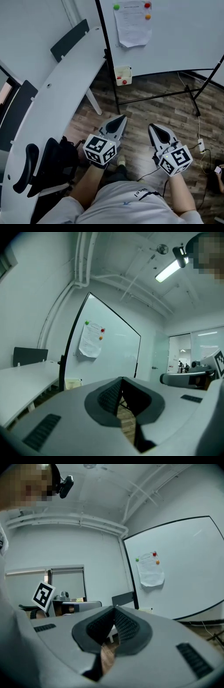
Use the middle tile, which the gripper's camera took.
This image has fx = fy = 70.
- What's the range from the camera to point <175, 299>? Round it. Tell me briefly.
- 59 in from the camera.
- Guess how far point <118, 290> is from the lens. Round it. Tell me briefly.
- 80 in from the camera.
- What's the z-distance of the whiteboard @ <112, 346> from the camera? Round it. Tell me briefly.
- 29 in from the camera.
